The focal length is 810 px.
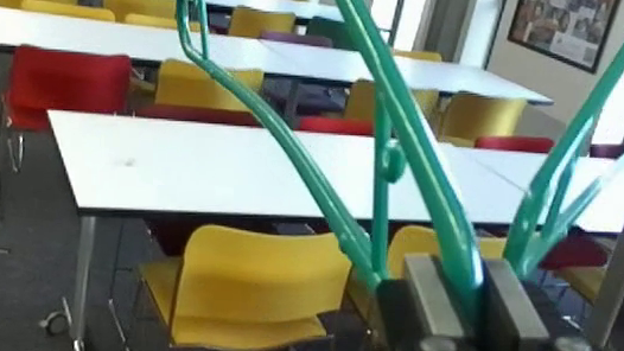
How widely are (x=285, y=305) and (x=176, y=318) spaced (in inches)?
10.48

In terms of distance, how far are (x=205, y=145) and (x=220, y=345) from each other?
0.693 m

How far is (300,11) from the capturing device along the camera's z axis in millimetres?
5272

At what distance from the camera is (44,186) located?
3.750 meters

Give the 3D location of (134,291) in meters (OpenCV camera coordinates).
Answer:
(-0.669, 0.438, 3.028)

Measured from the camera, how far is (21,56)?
2953mm

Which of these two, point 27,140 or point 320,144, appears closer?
point 320,144

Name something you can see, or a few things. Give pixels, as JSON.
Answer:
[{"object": "green hanger", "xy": [431, 177]}]

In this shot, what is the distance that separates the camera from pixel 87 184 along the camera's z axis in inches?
77.83

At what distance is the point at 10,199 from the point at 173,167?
163.5cm

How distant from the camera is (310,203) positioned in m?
2.177

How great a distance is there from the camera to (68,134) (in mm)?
2285

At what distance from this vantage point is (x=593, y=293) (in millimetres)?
2743

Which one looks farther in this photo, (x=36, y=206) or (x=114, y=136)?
(x=36, y=206)

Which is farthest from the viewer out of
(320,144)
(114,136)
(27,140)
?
(27,140)

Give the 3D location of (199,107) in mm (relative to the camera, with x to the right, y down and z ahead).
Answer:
(-431, -259, 3115)

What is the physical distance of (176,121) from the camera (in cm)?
272.6

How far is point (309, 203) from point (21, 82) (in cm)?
138.9
